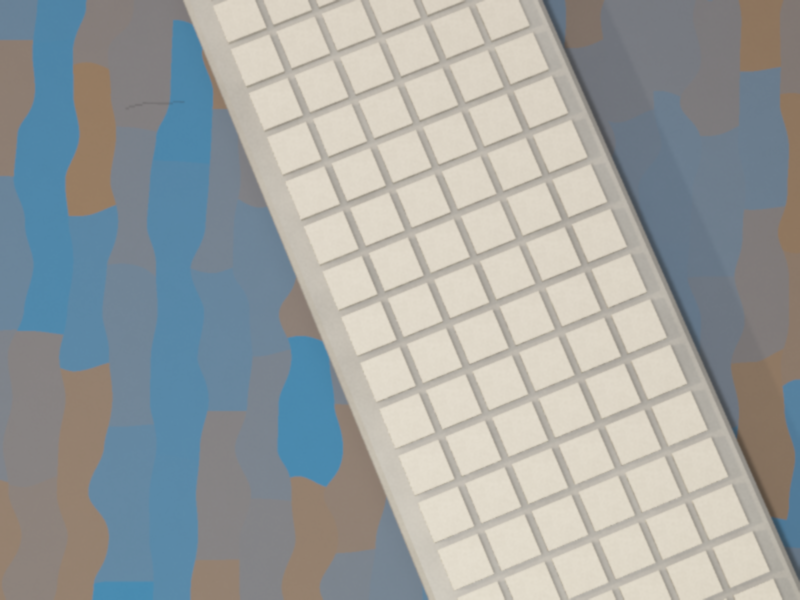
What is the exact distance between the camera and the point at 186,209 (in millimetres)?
837

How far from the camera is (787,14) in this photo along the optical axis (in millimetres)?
854

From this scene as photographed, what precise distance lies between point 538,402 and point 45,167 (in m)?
0.214

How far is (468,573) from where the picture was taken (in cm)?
79.5

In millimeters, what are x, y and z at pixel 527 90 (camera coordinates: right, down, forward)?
(49, -81, 830)

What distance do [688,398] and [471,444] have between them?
8.4 centimetres

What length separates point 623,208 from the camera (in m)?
0.824

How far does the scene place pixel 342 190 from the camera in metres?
0.823

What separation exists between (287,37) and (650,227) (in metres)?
0.159

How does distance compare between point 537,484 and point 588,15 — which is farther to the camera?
point 588,15

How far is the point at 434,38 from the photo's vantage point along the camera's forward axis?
83.6 centimetres

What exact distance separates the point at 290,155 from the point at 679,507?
7.84 inches

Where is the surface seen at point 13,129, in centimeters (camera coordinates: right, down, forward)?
(-15.2, -6.7, 84.3)

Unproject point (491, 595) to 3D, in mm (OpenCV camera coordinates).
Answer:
(34, 109, 794)

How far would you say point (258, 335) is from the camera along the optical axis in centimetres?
82.8

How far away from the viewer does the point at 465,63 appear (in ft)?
2.728

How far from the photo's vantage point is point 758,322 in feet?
2.725

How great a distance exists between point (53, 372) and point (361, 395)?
0.120 m

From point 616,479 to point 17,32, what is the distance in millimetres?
294
